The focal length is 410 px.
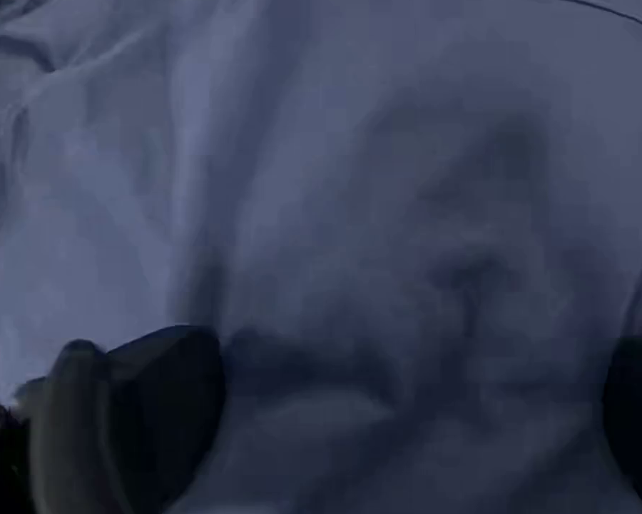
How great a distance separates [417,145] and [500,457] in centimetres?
12.1

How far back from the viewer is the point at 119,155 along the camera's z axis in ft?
0.612

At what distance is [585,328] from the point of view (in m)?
0.126

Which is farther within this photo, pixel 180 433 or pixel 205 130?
pixel 205 130

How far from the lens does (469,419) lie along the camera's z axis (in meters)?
0.134

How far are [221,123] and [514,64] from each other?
125mm

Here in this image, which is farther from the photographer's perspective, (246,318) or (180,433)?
(246,318)

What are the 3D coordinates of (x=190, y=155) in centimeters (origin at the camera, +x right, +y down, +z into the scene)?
(-5.7, -4.0, 16.6)

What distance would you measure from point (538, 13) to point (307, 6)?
0.109m

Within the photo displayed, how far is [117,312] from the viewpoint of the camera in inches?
7.03

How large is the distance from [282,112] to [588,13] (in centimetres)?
14.6

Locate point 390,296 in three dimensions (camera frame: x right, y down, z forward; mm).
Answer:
(24, 14, 143)

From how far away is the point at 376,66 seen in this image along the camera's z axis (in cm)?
15.1

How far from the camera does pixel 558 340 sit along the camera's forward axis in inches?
5.06

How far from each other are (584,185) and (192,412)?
0.532ft

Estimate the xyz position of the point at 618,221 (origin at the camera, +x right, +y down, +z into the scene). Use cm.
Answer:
(10.9, -0.8, 12.3)

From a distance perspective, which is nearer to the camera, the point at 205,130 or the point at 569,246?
the point at 569,246

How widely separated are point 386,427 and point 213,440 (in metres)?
0.064

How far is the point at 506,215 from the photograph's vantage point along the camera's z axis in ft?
0.444

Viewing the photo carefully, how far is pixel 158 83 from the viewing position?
18.8cm

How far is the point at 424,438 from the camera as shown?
0.136m
